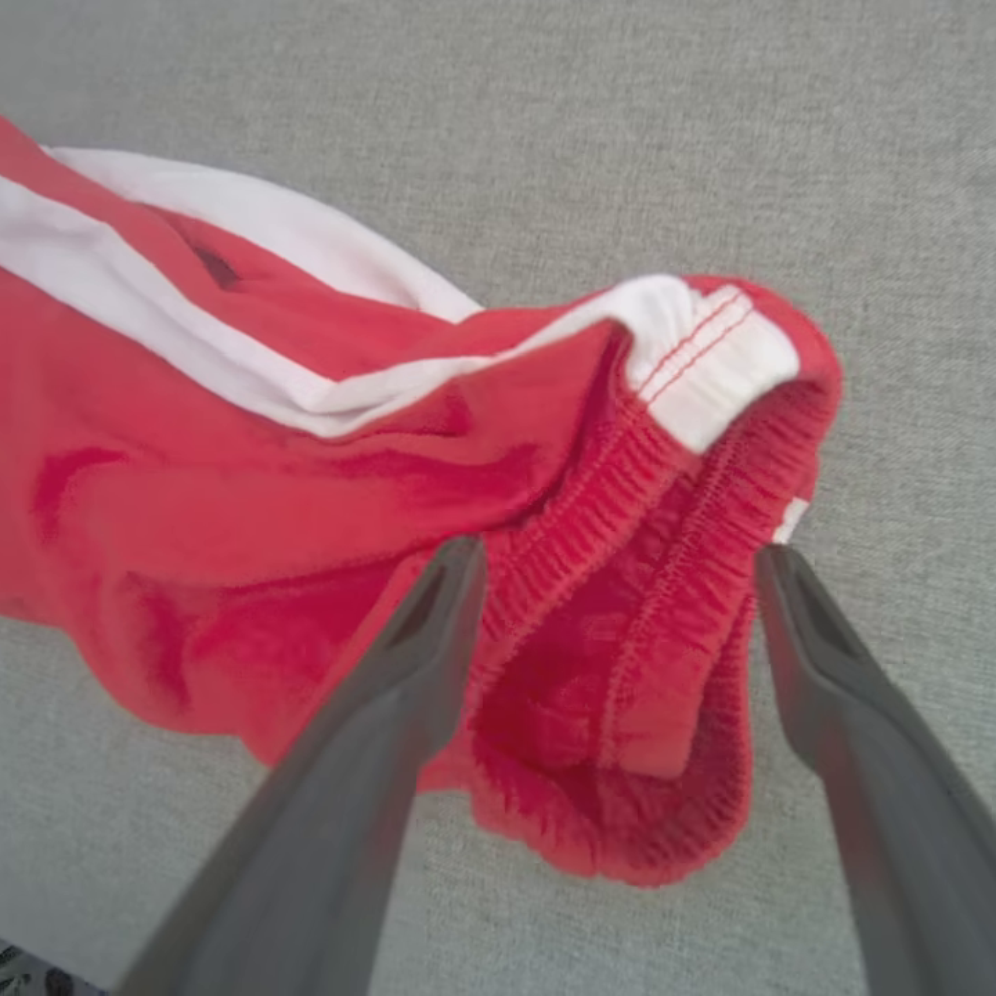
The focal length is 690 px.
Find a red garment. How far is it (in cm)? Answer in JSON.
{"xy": [190, 406], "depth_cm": 17.4}
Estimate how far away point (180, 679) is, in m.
0.171
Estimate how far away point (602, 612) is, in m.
0.137
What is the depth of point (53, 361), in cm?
18.4
